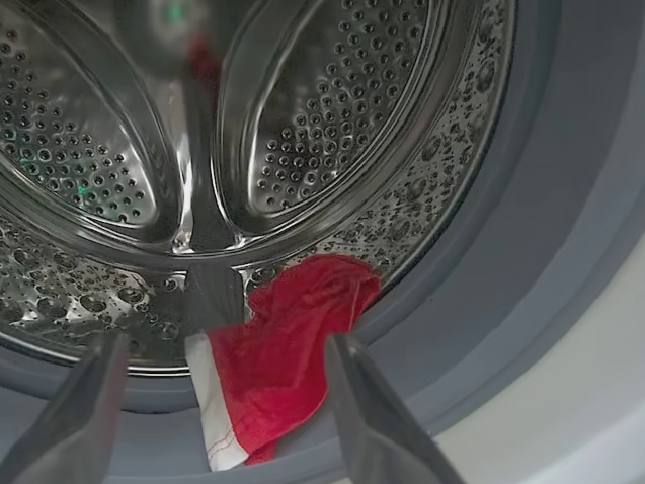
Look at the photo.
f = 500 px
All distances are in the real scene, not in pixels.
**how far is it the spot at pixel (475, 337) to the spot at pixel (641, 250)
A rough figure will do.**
about 2 inches

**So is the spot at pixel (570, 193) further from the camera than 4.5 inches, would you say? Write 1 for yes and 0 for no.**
1

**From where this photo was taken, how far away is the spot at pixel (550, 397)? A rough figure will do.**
about 8 inches

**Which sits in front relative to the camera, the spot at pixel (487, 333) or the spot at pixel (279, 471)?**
the spot at pixel (487, 333)

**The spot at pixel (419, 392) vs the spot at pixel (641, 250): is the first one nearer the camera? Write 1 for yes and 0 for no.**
0

